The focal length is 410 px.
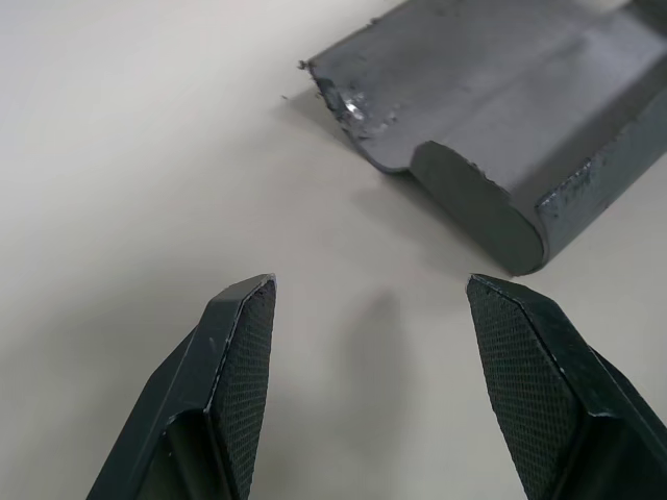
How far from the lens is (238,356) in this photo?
0.070 meters

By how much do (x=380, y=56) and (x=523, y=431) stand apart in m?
0.159

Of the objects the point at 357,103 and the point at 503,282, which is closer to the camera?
the point at 503,282

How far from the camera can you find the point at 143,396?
0.062 metres

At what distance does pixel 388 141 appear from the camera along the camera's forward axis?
0.169 meters

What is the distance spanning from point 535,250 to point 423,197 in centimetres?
4.8

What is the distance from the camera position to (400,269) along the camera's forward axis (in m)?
0.144

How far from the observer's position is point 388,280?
14.2cm

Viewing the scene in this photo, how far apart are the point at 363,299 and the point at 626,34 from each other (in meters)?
0.177

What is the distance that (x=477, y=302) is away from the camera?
101mm

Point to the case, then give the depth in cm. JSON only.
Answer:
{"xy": [501, 115], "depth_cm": 16.3}

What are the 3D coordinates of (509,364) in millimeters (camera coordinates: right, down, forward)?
(34, 22, 79)

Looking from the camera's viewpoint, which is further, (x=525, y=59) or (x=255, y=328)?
(x=525, y=59)

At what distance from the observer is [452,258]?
14.4cm

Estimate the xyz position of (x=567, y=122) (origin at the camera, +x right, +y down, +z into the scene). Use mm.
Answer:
(91, -50, 159)

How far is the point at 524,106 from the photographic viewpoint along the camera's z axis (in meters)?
0.165

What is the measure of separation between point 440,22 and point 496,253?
0.120 metres
